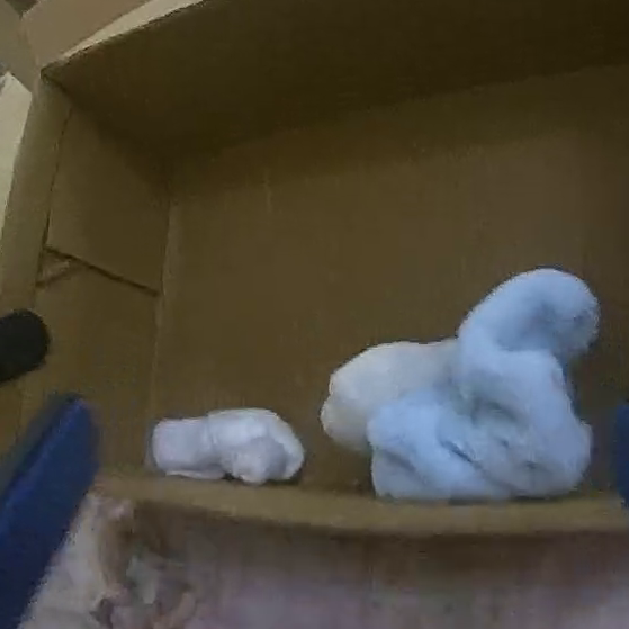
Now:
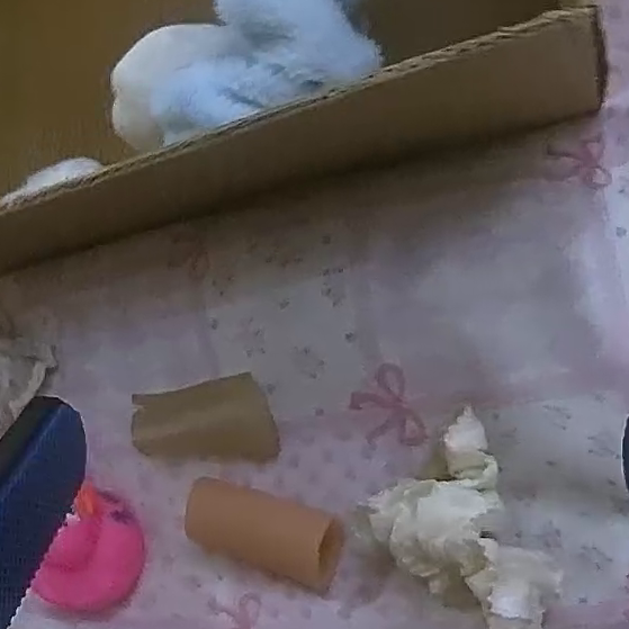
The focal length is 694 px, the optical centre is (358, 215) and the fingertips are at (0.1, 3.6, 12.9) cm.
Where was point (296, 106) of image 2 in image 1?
[511, 499]
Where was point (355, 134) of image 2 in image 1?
[550, 523]
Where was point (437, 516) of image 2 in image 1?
out of view
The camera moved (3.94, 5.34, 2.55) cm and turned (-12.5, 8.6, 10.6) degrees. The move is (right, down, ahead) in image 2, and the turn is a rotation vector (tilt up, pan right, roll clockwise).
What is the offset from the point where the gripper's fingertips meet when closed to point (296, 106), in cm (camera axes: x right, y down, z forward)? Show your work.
Same point in image 1: (511, 499)
Lens distortion: too large to triangulate
Depth: about 13.5 cm
Right of the camera = (x - centre x) * depth / focal length = (296 - 358) * 13.5 / 694 = -1.2 cm
Down from the camera = (y - centre y) * depth / focal length = (106 - 215) * 13.5 / 694 = -2.1 cm
Offset = (right, down, depth) - fingertips = (-1.2, -2.1, 13.5) - (0.1, 3.6, 12.9) = (-1.3, -5.7, 0.6) cm
Between the fingers? no
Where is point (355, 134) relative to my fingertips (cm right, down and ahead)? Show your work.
Same point in image 1: (550, 523)
Lens distortion: too large to triangulate
Depth: about 16.6 cm
Right of the camera = (x - centre x) * depth / focal length = (355 - 358) * 16.6 / 694 = -0.1 cm
Down from the camera = (y - centre y) * depth / focal length = (134 - 215) * 16.6 / 694 = -1.9 cm
Offset = (right, down, depth) - fingertips = (-0.1, -1.9, 16.6) - (0.1, 3.6, 12.9) = (-0.2, -5.5, 3.7) cm
Between the fingers? no
